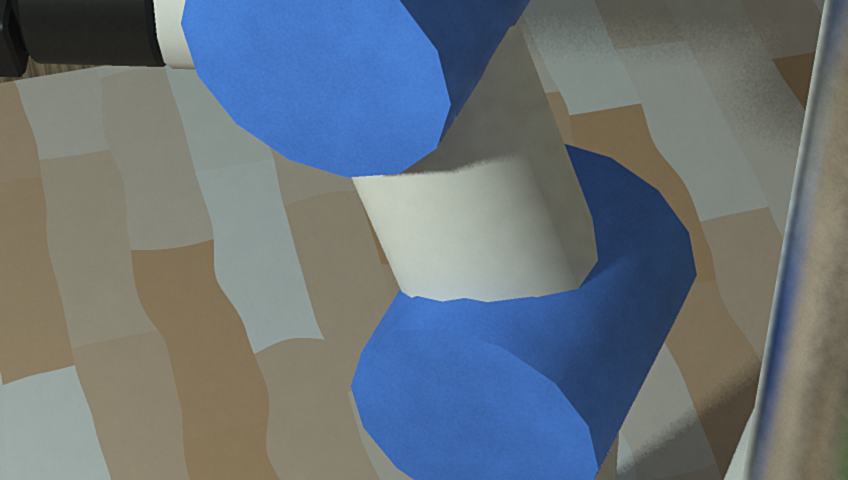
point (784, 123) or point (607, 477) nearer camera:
point (607, 477)
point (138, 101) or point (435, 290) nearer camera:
point (435, 290)
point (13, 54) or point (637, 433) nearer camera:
point (13, 54)
